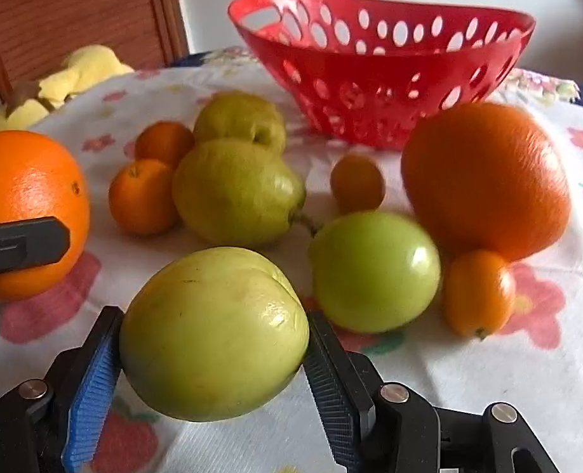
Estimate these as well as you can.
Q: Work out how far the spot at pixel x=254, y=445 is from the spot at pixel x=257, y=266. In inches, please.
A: About 3.0 inches
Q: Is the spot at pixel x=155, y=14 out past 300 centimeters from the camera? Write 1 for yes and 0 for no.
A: 0
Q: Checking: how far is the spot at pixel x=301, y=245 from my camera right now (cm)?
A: About 21.0 centimeters
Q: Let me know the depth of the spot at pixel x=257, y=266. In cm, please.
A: About 10.0 centimeters
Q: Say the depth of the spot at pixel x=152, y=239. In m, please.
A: About 0.219 meters
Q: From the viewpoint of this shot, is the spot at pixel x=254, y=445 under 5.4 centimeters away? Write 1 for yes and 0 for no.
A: 0
